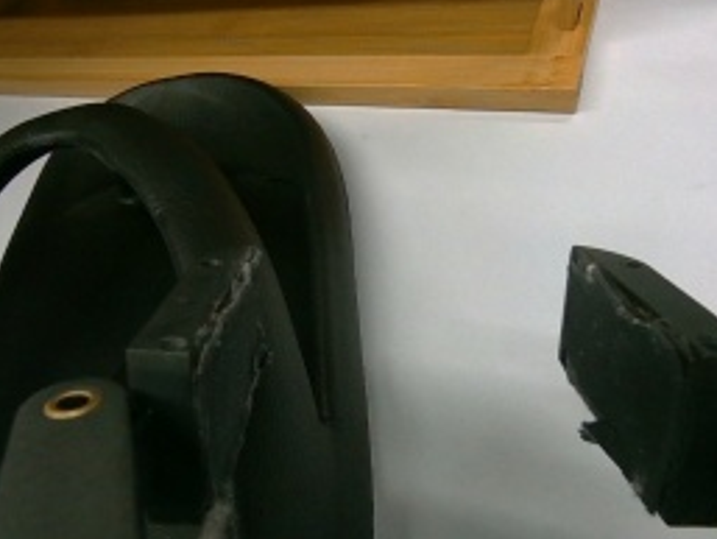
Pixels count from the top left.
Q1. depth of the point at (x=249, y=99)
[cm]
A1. 22.1cm

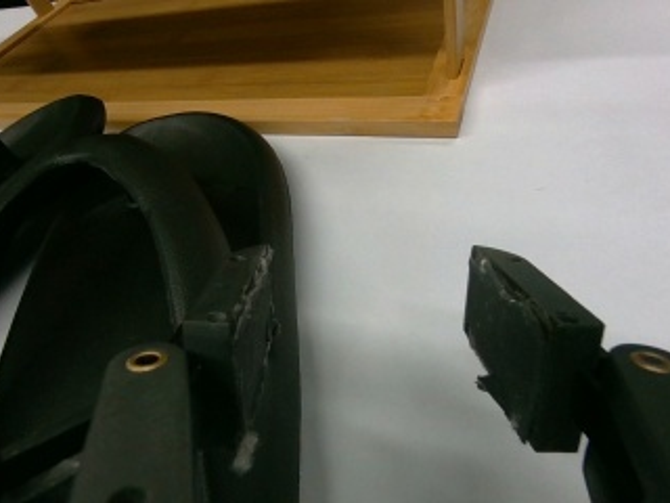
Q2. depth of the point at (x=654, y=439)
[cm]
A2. 5.2cm

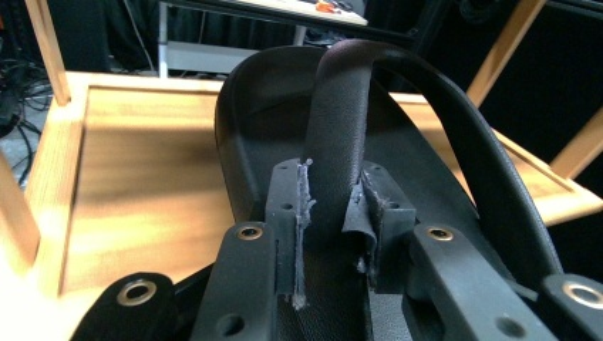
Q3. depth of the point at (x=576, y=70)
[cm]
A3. 98.3cm

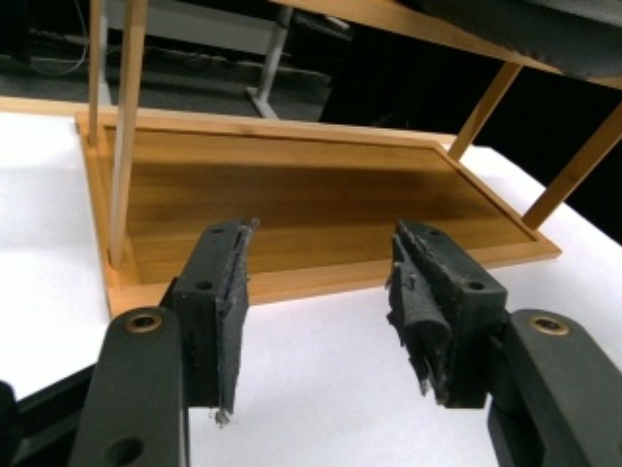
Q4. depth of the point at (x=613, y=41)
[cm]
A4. 14.4cm

